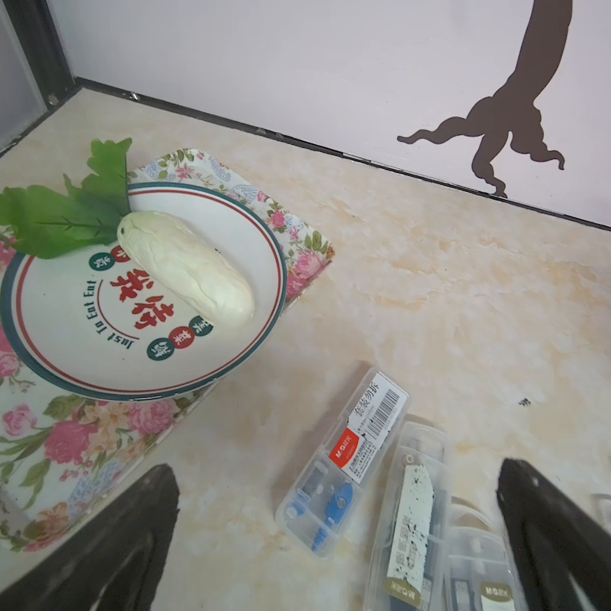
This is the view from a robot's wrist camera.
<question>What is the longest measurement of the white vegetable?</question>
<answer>Approx. 124 mm</answer>
